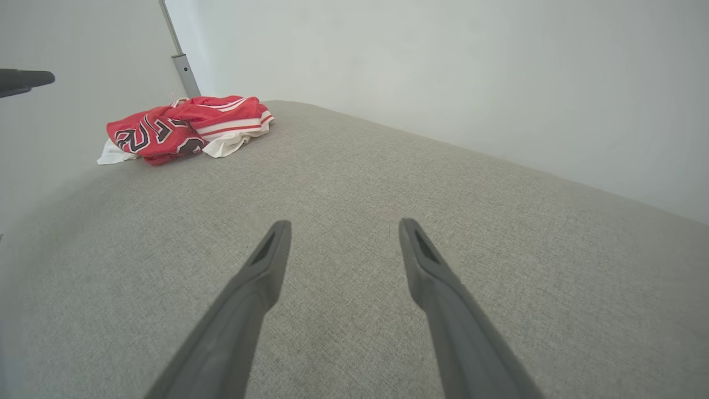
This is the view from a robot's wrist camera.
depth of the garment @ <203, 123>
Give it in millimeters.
338 mm

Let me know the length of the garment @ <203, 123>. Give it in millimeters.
208 mm

